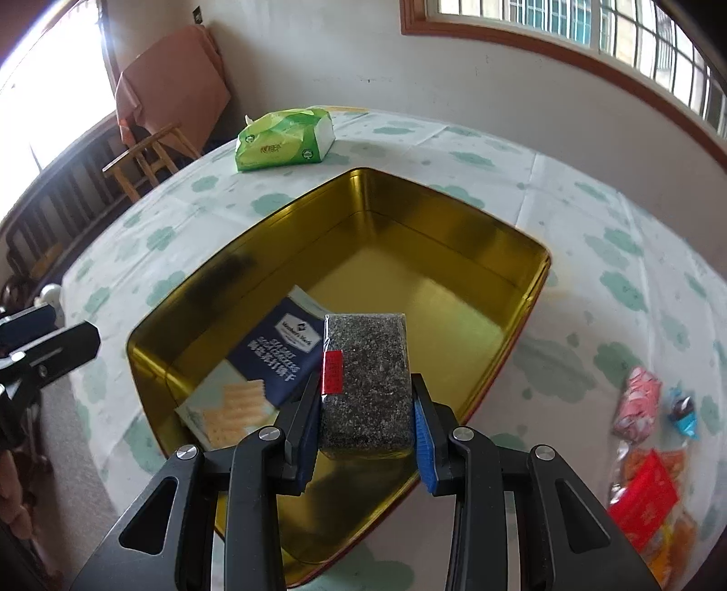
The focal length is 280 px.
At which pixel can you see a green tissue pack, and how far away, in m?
(284, 138), 0.319 m

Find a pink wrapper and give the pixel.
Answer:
[636, 404]

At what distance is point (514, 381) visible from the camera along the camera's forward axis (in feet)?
0.518

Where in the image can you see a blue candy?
(684, 411)

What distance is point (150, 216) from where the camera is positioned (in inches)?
13.15

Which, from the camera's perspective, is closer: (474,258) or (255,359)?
(255,359)

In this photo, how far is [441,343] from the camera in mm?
178

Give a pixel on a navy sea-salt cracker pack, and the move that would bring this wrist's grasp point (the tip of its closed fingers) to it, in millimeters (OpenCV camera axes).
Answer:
(272, 358), offset (-56, -6, 30)

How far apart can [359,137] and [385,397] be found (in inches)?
17.01

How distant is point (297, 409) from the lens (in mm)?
91

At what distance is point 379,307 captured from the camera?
19.9 centimetres

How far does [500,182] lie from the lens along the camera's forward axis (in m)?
0.296

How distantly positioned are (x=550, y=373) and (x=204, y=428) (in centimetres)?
22.4

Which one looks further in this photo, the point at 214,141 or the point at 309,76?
the point at 214,141

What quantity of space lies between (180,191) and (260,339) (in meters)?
0.379

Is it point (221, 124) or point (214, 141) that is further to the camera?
point (214, 141)

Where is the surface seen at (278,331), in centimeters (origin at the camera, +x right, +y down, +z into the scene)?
(-5.4, 1.5, 17.0)

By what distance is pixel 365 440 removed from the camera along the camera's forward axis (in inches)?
3.70

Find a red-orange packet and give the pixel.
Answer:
(644, 500)

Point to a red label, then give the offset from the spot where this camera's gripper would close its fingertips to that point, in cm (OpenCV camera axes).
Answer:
(332, 372), offset (-1.3, -1.1, -2.1)

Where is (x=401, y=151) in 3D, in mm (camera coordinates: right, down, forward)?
(54, -226, 356)

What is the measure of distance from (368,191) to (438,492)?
0.235m

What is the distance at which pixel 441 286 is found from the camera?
205mm
